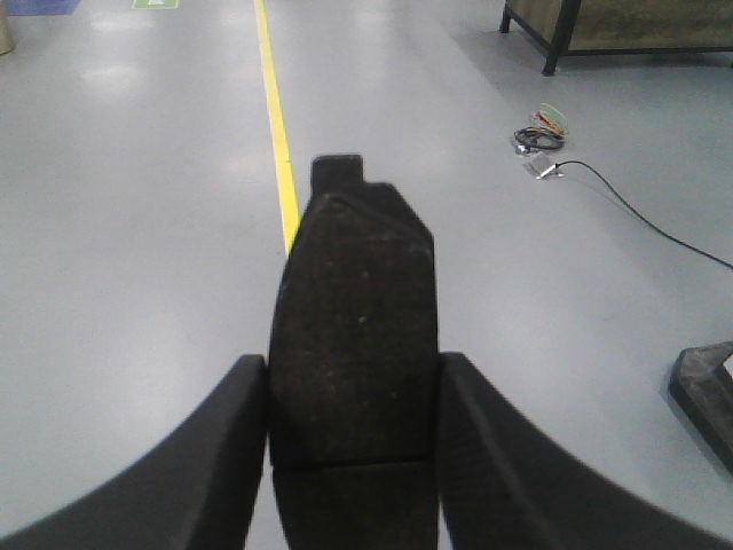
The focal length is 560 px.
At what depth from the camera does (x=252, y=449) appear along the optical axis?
99 mm

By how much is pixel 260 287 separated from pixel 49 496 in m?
0.683

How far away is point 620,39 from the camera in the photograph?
2.723m

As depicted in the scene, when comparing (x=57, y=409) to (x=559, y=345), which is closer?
(x=57, y=409)

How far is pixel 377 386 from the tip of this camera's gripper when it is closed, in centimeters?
0.7

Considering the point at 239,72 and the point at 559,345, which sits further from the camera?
the point at 239,72

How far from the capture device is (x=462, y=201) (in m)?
1.928

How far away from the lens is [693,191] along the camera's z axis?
2.014m

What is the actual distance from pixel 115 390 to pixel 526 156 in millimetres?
1637

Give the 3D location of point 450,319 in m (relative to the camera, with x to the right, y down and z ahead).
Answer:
(0.258, 0.181, 1.500)

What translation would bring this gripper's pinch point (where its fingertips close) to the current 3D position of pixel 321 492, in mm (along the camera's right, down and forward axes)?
(-7, 22, 2)

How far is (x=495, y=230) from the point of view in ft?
5.908

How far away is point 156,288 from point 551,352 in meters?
1.054

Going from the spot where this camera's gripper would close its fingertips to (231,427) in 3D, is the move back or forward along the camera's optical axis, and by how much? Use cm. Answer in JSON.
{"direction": "back", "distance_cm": 3.3}

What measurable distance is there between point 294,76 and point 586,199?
1.455 metres

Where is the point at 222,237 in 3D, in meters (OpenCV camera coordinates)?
(-0.399, -0.040, 1.729)

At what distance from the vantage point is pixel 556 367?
138.4cm

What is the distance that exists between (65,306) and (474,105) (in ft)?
5.941

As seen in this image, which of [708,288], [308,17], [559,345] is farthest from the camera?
[308,17]

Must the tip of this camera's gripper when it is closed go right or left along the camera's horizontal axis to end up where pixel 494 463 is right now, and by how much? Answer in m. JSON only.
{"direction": "right", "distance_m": 0.020}

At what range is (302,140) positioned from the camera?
2214 millimetres

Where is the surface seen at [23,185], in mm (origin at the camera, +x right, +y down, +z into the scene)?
(-1110, -222, 1919)

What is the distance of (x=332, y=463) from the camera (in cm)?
11.9

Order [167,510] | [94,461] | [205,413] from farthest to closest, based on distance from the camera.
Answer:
[94,461], [205,413], [167,510]

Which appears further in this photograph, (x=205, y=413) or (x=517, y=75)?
(x=517, y=75)

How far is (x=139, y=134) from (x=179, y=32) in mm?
1136

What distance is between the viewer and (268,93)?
2527 mm
